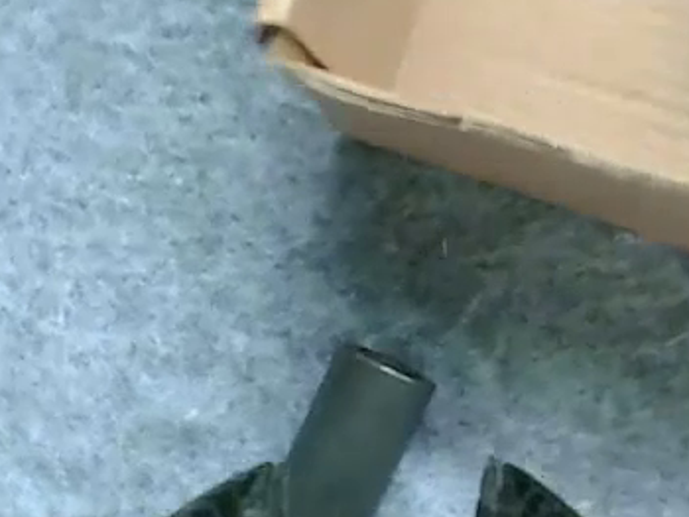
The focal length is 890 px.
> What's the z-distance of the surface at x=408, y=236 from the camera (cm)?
The camera is 15.9 cm from the surface at x=408, y=236.
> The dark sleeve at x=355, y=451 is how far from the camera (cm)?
About 14.3 cm from the camera.
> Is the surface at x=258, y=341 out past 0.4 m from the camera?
No.
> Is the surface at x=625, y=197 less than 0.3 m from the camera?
Yes.
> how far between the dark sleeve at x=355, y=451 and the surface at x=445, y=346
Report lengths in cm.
Roughly 2.6 cm.
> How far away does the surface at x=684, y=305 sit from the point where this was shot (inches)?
Looks like 5.8 in.
